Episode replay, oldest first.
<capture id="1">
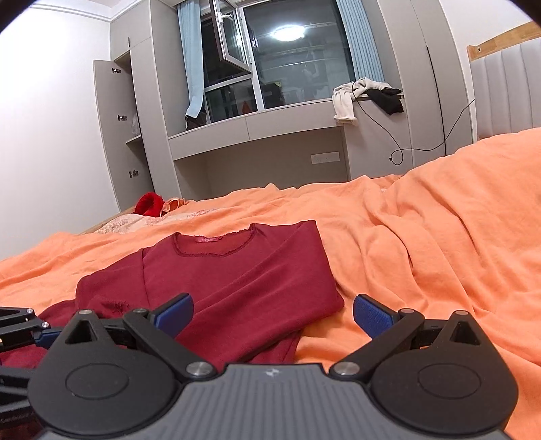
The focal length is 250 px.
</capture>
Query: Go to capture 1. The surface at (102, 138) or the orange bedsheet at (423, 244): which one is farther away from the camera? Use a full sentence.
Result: Given the surface at (102, 138) and the orange bedsheet at (423, 244), the farther one from the lens is the surface at (102, 138).
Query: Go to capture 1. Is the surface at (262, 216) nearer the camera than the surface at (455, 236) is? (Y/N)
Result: N
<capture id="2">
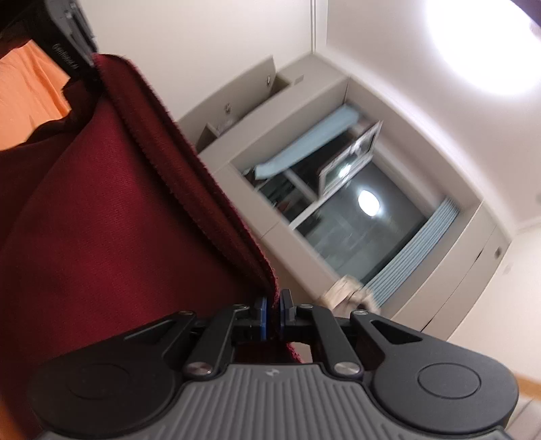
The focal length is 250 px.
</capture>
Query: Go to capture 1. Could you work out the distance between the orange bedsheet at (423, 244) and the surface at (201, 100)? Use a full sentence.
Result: The 3D distance between the orange bedsheet at (423, 244) and the surface at (201, 100) comes to 222 cm.
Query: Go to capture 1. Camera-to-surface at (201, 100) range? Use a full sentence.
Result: The distance from the camera to the surface at (201, 100) is 193 cm.
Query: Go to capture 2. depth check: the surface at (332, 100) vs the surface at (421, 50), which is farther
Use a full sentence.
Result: For the surface at (332, 100) versus the surface at (421, 50), the deeper object is the surface at (332, 100).
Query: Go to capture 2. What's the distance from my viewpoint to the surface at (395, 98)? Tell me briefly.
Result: The depth of the surface at (395, 98) is 203 cm.
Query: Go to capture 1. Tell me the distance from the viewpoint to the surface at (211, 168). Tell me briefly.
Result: The depth of the surface at (211, 168) is 235 cm.
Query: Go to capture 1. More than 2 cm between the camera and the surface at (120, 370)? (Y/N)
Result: Y
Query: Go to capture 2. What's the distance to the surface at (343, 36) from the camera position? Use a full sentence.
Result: The range from the camera to the surface at (343, 36) is 192 cm.
